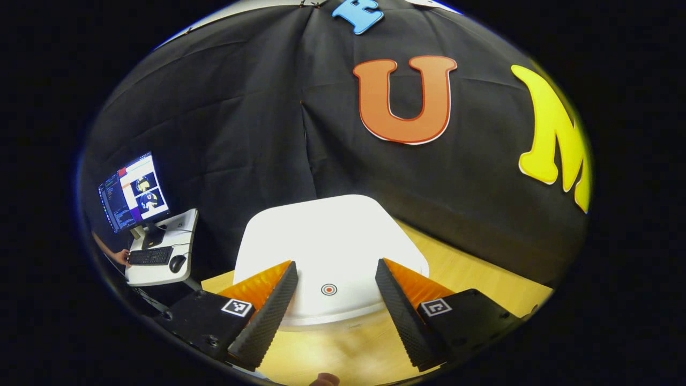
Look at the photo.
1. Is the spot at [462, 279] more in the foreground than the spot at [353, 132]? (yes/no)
yes
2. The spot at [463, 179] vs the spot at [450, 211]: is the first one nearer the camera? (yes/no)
yes
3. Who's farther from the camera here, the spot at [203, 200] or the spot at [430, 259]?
spot at [203, 200]
